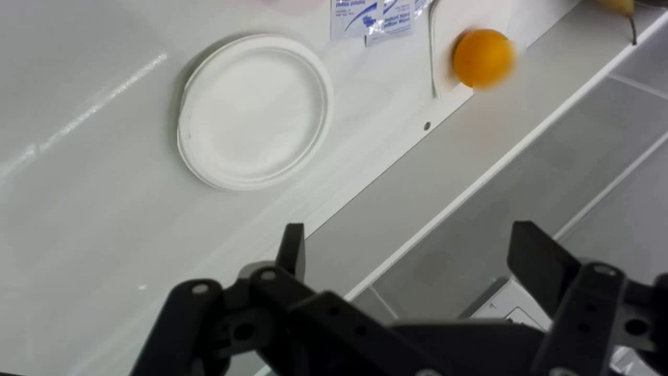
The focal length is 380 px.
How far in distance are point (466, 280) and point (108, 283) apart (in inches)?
14.93

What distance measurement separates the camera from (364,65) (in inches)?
15.74

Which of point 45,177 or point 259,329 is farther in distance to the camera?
point 45,177

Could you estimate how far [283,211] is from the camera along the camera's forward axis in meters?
0.467

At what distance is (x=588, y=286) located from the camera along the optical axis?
0.103 m

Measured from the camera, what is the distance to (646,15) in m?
0.493

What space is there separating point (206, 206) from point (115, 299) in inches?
5.46

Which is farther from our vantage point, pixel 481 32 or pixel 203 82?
pixel 481 32

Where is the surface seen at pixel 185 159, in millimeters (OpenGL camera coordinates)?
(-139, 29, -350)

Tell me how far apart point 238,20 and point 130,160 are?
0.147 metres

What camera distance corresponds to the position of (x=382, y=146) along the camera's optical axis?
0.495 meters

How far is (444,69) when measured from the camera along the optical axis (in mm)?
473

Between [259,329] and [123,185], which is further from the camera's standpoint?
[123,185]

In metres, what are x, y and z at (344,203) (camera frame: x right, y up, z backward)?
(0.010, -0.017, -0.523)

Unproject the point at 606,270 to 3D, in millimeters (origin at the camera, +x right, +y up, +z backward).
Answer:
(81, -24, -115)

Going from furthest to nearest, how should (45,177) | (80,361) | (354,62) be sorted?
(80,361) > (354,62) > (45,177)

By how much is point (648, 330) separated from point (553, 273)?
0.028 metres

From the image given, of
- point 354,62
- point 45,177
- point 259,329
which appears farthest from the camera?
point 354,62

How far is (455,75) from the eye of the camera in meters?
0.492

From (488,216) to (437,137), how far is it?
0.133 m

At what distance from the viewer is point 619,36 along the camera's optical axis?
500 millimetres

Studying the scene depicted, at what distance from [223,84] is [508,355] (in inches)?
12.08

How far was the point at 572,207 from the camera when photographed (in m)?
0.430
